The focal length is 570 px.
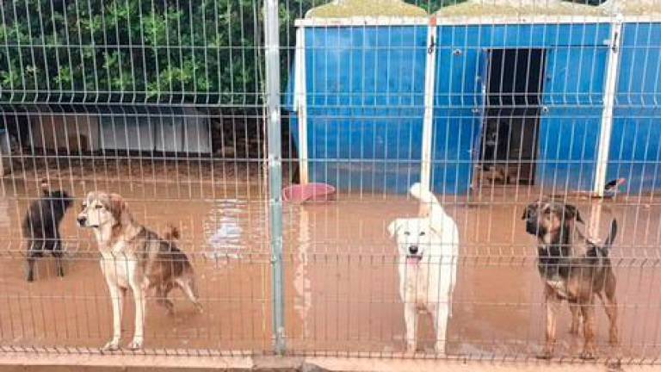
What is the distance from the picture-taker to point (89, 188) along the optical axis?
31.8 feet

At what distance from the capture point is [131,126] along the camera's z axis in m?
6.51

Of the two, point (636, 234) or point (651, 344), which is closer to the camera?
point (651, 344)

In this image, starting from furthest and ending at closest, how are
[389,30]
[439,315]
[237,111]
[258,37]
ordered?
1. [389,30]
2. [237,111]
3. [439,315]
4. [258,37]

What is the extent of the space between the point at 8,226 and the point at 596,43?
29.0 feet

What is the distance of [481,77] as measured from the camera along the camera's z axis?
8.81 meters

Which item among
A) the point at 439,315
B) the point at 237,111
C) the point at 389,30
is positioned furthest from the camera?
the point at 389,30

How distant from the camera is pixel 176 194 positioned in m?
9.34

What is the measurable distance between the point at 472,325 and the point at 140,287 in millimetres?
2684

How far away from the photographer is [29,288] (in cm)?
550

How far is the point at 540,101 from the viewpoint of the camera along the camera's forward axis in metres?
8.20

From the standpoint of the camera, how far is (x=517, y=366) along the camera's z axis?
149 inches

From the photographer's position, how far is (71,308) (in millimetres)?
4973

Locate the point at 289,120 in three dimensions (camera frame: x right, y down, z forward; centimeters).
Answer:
(-53, -84, 742)

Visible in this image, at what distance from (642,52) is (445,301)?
7.12m

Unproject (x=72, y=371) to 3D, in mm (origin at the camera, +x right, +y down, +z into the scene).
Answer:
(-1690, 1216, 3750)

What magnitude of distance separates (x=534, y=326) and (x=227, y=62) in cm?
545

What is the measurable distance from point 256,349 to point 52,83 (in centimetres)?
536

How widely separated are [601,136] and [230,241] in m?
5.79

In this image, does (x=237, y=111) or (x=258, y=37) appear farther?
(x=237, y=111)

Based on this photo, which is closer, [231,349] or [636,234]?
[231,349]

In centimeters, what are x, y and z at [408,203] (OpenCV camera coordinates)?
(106, 24, 778)

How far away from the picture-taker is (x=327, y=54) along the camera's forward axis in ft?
27.5
